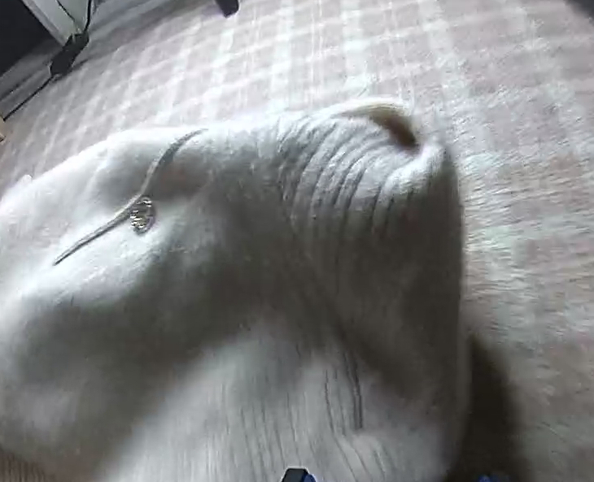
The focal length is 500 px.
> Work out which of the spot at pixel (452, 34) and the cardigan at (167, 331) is closer to the camera.
the cardigan at (167, 331)
> Estimate, in the real 3D scene, the distance from the spot at pixel (189, 15) to the cardigan at (167, 331). I need it in inches. Round it. Say it as you would aloud.
sixteen inches
> Work out how far the spot at pixel (85, 463) is from the camera's viewpoint. I need it in inches. Round it. Say it as you would aloud.
six inches
> Estimate the distance from the camera to the spot at pixel (95, 71). I need it in inches. Round it. Say it as you would aloud.
twenty inches
> What's the z-distance of the spot at pixel (189, 15) from the camera? I need it in inches. Round it. Say it as you would aloud.
eighteen inches
> Need depth of the spot at pixel (303, 16) from the camera. I need it in inches. Round it. Say it as you would aloud.
fourteen inches
> does the spot at pixel (203, 49) sit further than 30 inches away from the lens
True or false?
false
